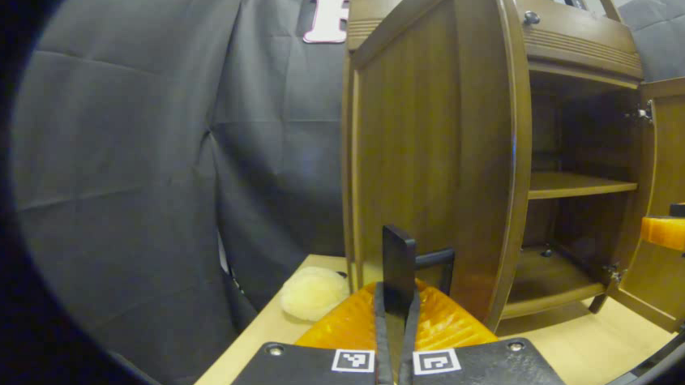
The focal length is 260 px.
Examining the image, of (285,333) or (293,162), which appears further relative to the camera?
(293,162)

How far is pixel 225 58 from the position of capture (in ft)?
2.452

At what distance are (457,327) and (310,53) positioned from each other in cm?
84.9

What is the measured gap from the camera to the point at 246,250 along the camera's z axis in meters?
0.842

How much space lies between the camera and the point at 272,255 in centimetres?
83.3

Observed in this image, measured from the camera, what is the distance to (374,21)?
24.4 centimetres

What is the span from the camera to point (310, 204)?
77.5 centimetres

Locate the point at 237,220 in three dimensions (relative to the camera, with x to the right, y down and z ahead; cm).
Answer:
(-35.6, 11.6, 82.7)

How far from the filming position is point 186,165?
2.232 feet

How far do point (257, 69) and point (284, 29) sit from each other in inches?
7.39

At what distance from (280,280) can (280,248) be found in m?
0.147

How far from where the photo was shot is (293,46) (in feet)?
2.339

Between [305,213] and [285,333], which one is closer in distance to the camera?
[285,333]

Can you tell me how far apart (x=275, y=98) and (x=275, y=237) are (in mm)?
495

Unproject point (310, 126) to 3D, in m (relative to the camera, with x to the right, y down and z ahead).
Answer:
(-0.097, -0.217, 0.734)

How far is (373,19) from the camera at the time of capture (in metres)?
0.244

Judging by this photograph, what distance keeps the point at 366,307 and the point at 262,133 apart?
2.456 feet

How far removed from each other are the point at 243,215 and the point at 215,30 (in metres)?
0.730

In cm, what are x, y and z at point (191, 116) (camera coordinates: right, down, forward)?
(-47.9, -23.9, 67.4)

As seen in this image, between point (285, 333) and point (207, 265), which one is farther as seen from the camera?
point (207, 265)

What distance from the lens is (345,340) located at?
84 mm
